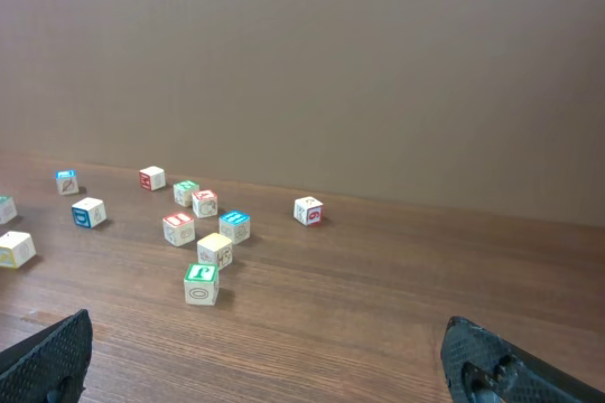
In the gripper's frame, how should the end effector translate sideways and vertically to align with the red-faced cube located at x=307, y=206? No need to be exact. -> Go 5 centimetres right and 15 centimetres down.
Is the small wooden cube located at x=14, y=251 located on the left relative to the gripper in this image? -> Yep.
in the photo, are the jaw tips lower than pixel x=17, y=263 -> Yep.
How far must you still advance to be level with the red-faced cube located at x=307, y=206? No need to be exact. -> Close to 40 centimetres.
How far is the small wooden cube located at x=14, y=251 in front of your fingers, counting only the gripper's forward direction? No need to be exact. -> 27 centimetres forward.
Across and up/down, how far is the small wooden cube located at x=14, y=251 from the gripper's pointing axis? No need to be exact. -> Move 29 centimetres left and 15 centimetres down.
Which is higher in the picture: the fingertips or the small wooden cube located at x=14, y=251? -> In the picture, the small wooden cube located at x=14, y=251 appears higher than the fingertips.
